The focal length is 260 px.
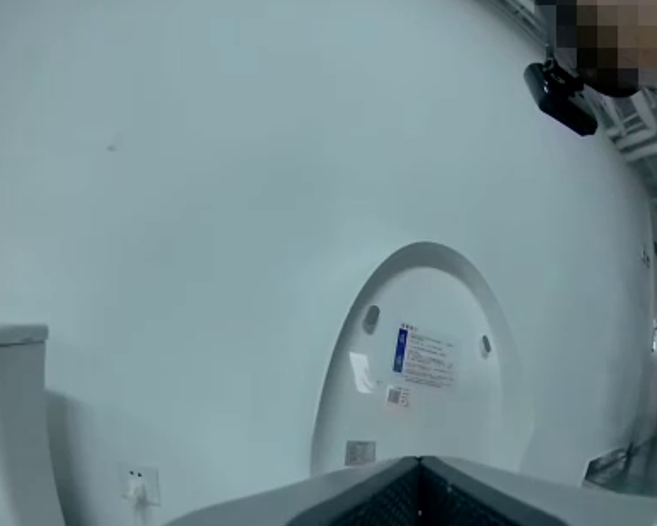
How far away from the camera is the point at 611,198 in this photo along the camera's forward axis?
901 millimetres

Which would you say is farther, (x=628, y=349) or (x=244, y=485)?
(x=628, y=349)

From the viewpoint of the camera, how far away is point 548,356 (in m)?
0.561

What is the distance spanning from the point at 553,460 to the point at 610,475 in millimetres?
894

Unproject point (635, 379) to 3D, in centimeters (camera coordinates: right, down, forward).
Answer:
(182.5, 61.4, 72.3)

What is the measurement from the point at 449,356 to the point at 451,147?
534 mm

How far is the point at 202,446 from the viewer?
0.380 m

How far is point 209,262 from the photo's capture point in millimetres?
454

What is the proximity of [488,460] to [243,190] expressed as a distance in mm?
713

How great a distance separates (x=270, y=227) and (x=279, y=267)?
0.239 ft

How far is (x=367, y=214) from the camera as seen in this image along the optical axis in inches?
20.60

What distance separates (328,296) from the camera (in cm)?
46.9

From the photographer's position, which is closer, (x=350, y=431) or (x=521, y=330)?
(x=350, y=431)

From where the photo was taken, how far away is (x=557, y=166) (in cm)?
75.9

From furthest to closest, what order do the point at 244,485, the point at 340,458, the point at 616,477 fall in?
1. the point at 616,477
2. the point at 244,485
3. the point at 340,458

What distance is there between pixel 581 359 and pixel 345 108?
43.87 inches

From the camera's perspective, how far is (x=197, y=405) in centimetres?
39.7

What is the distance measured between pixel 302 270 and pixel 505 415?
1.633 feet

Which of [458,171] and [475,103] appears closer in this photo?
[458,171]

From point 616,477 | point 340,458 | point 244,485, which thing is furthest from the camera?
point 616,477

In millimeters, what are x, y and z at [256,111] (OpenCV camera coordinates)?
(-157, -310, 535)

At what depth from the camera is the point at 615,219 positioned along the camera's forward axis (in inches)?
34.34

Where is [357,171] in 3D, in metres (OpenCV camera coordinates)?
(0.054, -0.191, 0.543)
